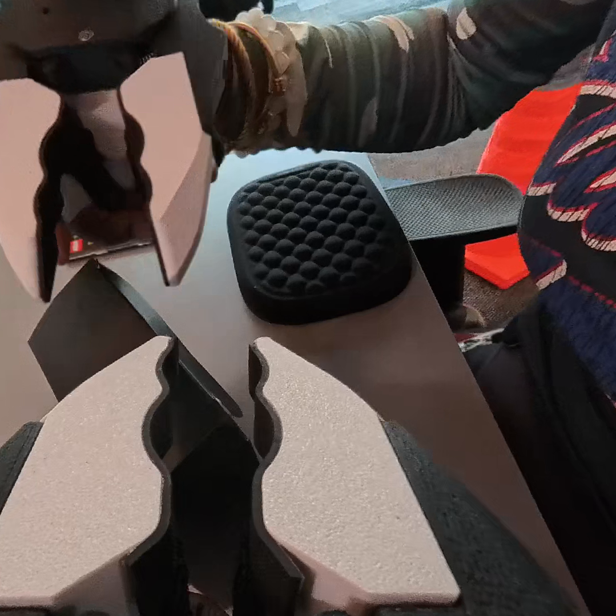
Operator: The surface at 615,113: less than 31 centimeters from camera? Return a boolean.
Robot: True
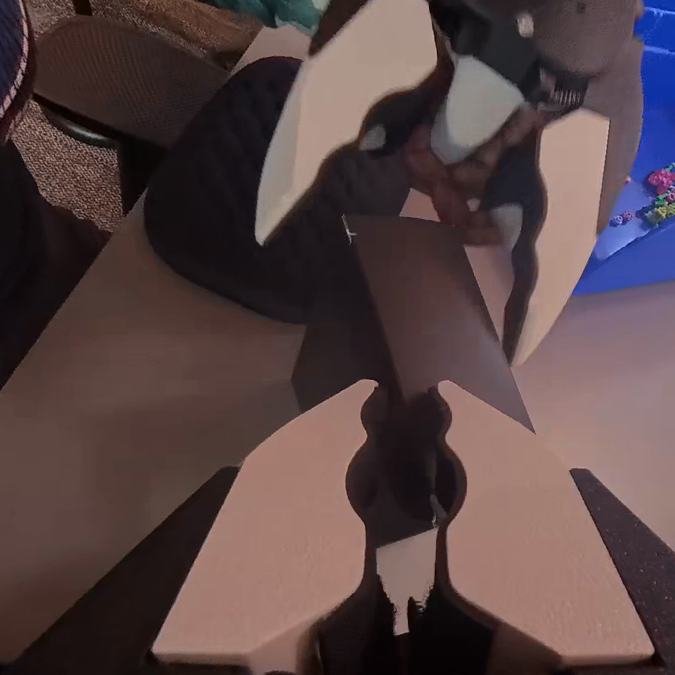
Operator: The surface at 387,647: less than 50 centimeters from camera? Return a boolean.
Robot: True
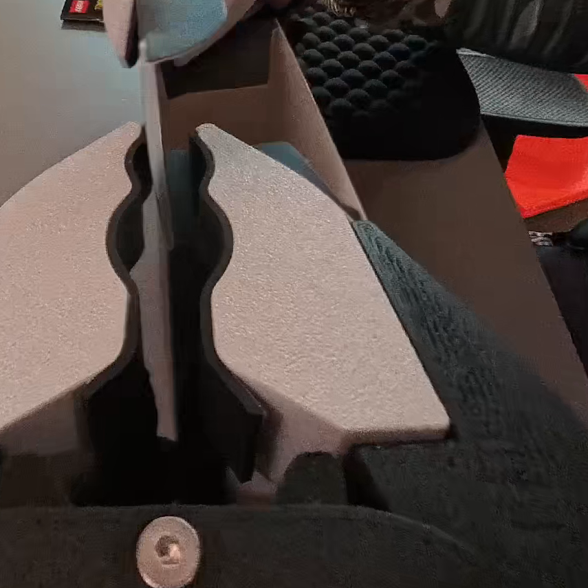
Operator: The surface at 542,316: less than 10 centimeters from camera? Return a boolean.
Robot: False
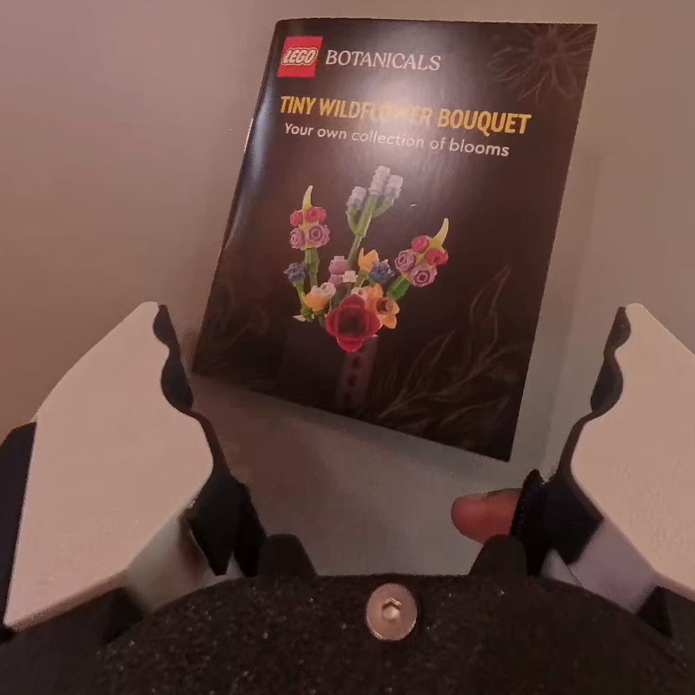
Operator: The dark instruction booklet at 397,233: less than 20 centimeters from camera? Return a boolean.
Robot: True
